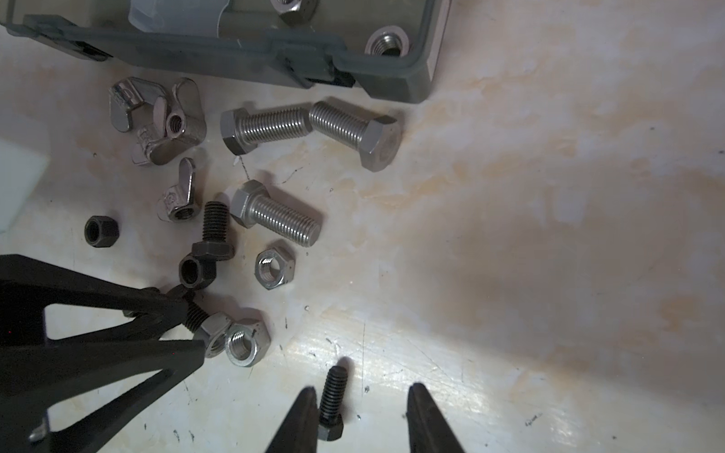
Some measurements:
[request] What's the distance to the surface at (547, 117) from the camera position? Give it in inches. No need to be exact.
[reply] I'd estimate 6 inches.
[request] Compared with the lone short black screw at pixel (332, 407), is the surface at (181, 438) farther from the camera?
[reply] Yep
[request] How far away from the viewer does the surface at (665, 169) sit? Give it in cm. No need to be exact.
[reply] It's about 13 centimeters away.
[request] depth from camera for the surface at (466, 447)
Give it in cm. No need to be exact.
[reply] Somewhere near 15 centimeters.
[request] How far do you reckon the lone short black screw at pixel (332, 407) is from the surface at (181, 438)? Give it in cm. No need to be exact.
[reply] Just about 13 centimeters.
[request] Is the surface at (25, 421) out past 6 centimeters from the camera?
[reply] Yep
